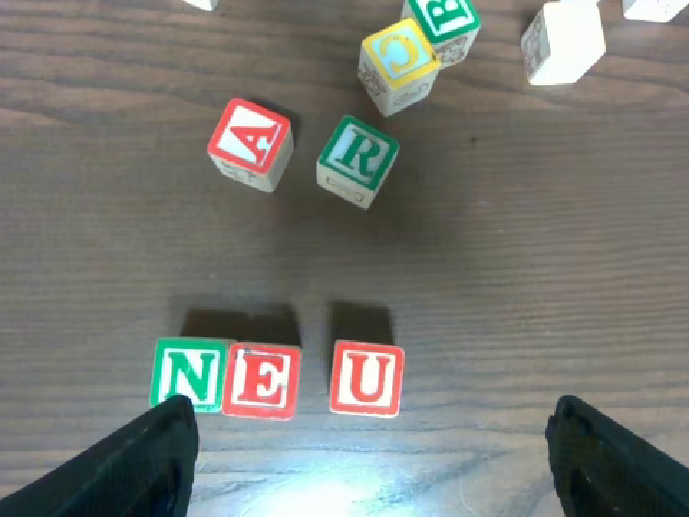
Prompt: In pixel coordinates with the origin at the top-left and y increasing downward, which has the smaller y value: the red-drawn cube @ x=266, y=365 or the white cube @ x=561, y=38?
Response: The white cube

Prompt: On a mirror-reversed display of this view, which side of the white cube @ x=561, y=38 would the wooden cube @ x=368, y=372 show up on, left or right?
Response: Right

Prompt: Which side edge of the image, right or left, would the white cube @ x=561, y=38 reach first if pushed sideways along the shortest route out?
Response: Right

